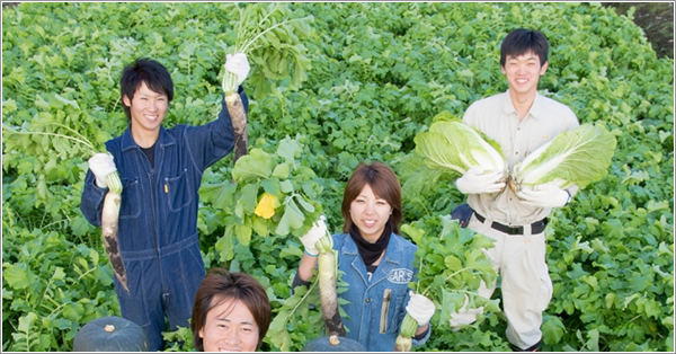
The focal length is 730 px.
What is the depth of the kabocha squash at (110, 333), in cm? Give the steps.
Edges: (73, 339), (147, 339)
Real size: about 23.5 cm
Apparent size = 147 - 73 = 74 px
Distance = focal length * real size / apparent size = 730 * 23.5 / 74 = 231.8 cm
